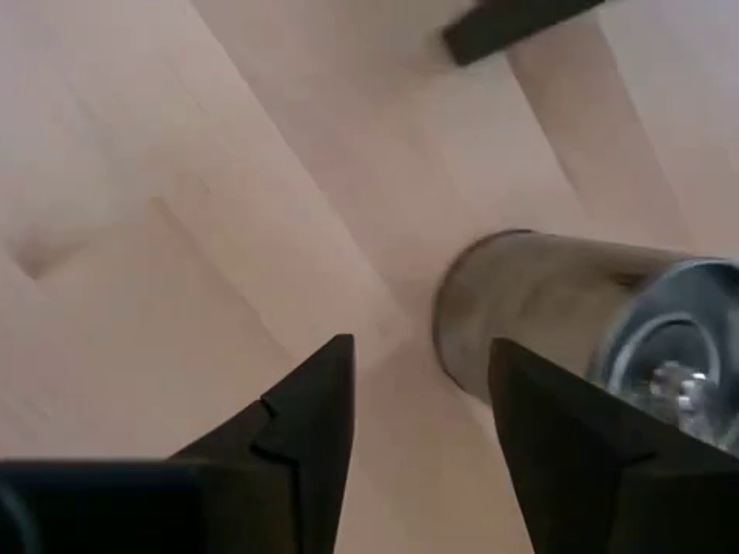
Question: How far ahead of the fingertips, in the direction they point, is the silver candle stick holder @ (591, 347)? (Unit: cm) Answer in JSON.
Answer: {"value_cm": 2.1}

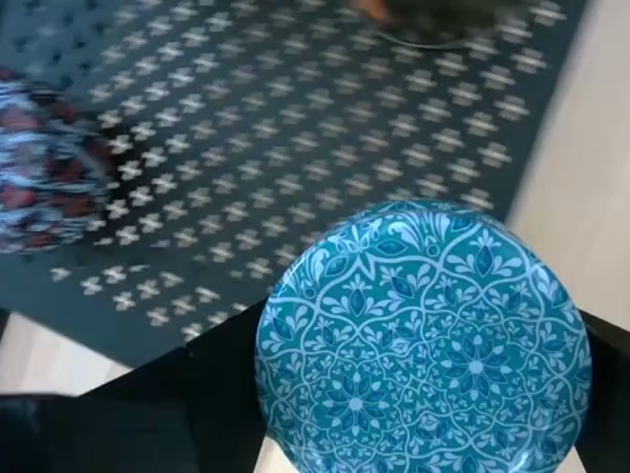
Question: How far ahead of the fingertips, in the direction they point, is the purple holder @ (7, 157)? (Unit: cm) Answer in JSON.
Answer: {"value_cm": 3.4}

